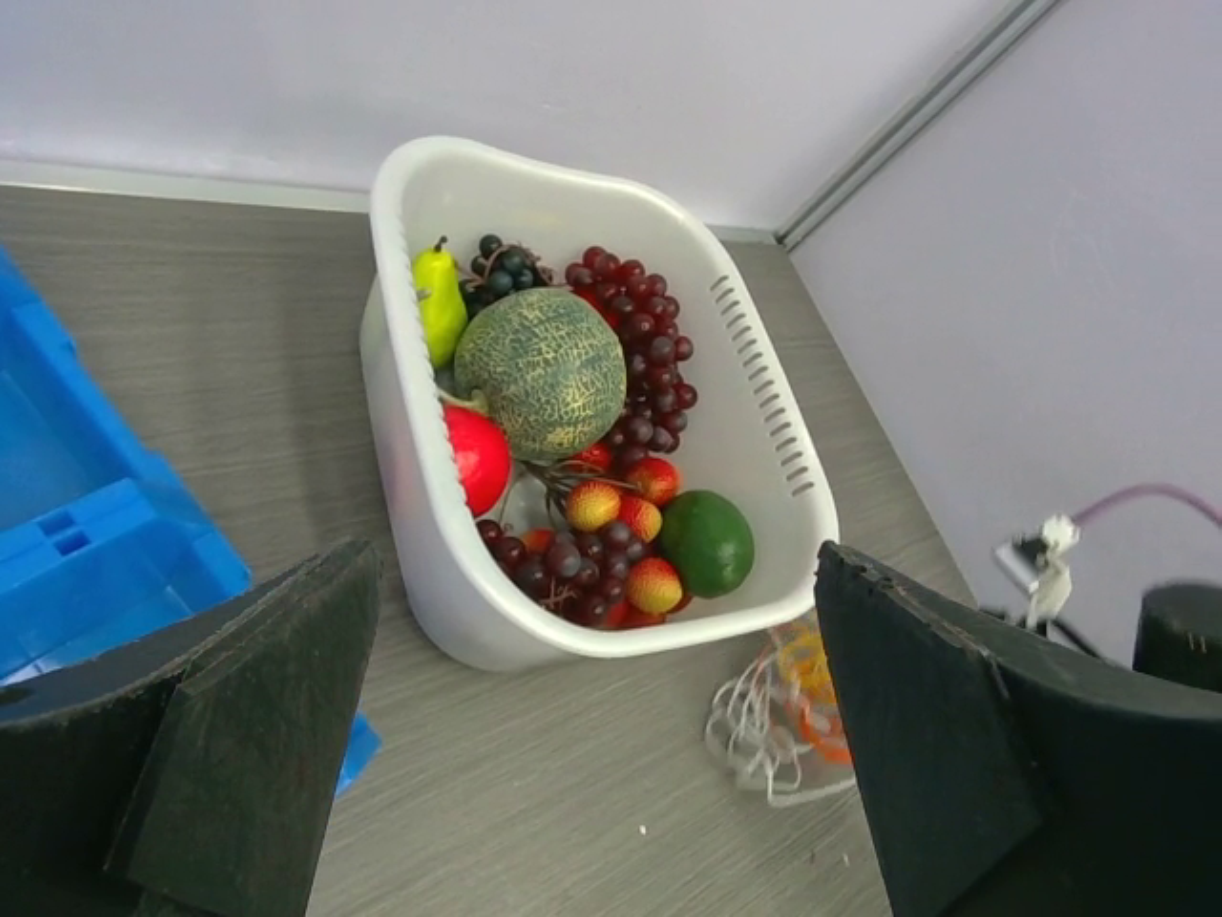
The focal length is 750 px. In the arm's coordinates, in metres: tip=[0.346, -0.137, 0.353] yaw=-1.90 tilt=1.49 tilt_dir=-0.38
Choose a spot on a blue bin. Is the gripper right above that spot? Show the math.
Blue bin: at (111, 554)
Going straight down, the gripper lands at: (277, 811)
Offset right in the image ≈ -0.103 m
Offset up in the image ≈ 0.079 m
Image right, in the arm's axes = (cos(yaw), sin(yaw)) = (cos(-1.90), sin(-1.90)) = (-0.323, -0.946)
Image up, in the arm's axes = (-sin(yaw), cos(yaw)) = (0.946, -0.323)
Move = offset right × image right + offset up × image up = -0.103 × (-0.323, -0.946) + 0.079 × (0.946, -0.323) = (0.108, 0.072) m
Target = tip + move = (0.346, -0.137) + (0.108, 0.072) = (0.454, -0.065) m
Distance to move = √(0.108² + 0.072²) = 0.130 m
Lined up (within 0.02 m)? 0.130 ≥ 0.02, so no
